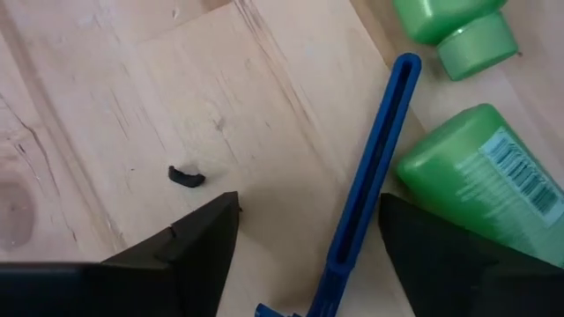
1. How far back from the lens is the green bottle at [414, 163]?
8.2 centimetres
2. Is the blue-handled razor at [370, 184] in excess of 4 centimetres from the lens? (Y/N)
Y
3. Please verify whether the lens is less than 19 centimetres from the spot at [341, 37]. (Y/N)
Y
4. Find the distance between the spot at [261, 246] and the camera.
9.2 centimetres
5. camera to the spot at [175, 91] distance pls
9.4 centimetres
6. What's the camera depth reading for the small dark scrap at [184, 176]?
9.0 centimetres
